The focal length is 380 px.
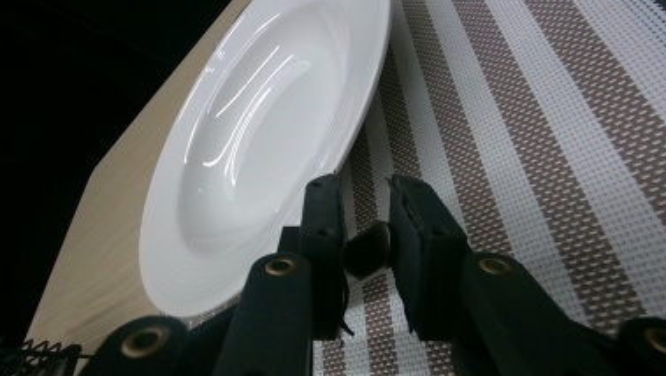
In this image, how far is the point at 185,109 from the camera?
28.7 centimetres

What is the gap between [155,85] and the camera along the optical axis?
161.6cm

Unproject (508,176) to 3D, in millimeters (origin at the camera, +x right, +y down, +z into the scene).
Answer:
(56, -4, 121)

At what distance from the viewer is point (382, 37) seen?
0.133 m

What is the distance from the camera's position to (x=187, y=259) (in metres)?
0.203

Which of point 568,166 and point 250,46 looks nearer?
point 568,166

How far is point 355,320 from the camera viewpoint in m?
0.142

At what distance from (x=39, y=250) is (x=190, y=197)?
1309 mm

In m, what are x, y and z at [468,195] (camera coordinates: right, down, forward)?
(0.045, 0.003, 0.129)

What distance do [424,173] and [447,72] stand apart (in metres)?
0.045

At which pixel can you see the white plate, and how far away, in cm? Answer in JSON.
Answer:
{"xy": [267, 102], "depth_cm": 25.9}

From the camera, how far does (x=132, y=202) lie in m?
0.442

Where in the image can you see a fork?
(368, 248)

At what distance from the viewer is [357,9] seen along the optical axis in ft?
0.553

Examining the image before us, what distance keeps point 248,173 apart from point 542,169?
17.5 centimetres

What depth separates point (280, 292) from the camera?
6.4 cm
